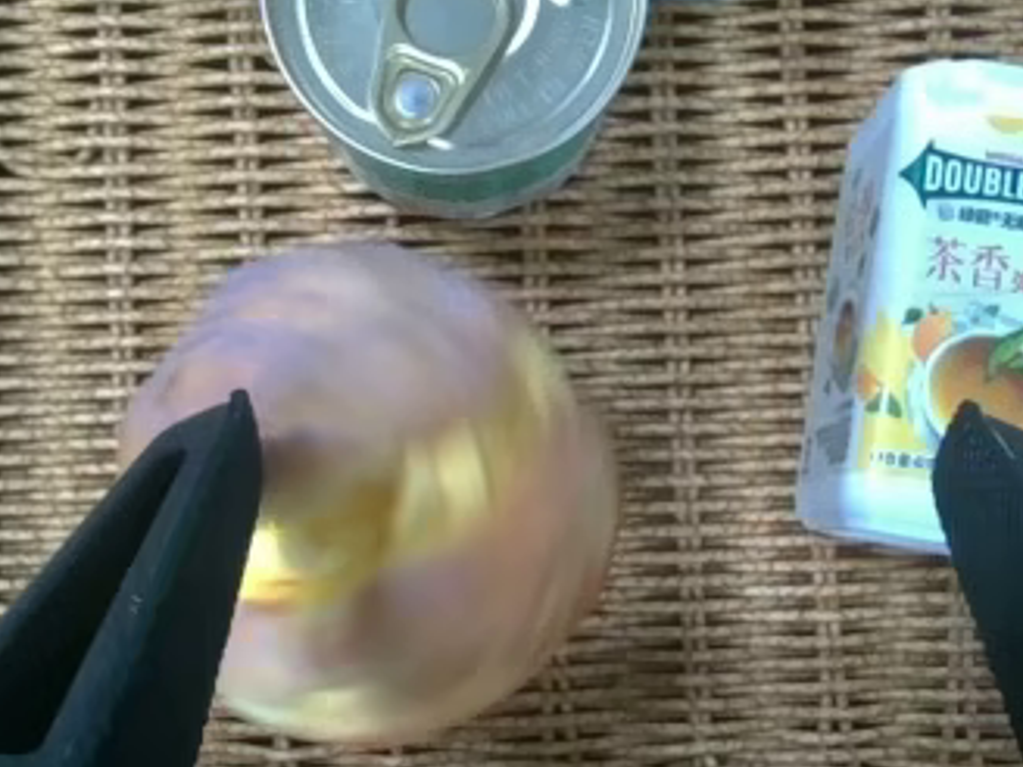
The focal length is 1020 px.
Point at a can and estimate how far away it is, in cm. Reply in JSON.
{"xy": [453, 45], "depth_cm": 17.4}
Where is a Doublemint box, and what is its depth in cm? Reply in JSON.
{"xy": [971, 291], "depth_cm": 16.6}
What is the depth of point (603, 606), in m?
0.21
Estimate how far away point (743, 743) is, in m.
0.21
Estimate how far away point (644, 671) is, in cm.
20.8
